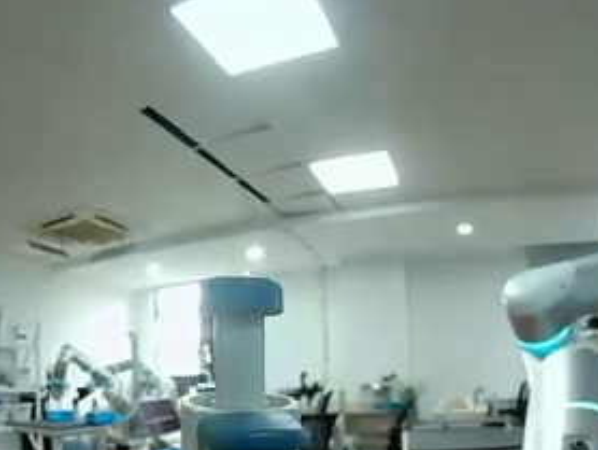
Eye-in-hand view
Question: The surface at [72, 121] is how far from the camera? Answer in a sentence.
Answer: The estimated depth of the surface at [72, 121] from the camera is 100.3 in.

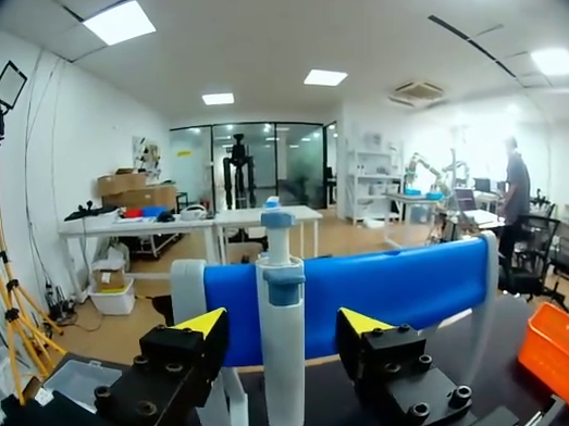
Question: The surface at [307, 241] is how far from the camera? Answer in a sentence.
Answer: The estimated depth of the surface at [307, 241] from the camera is 136.6 in.

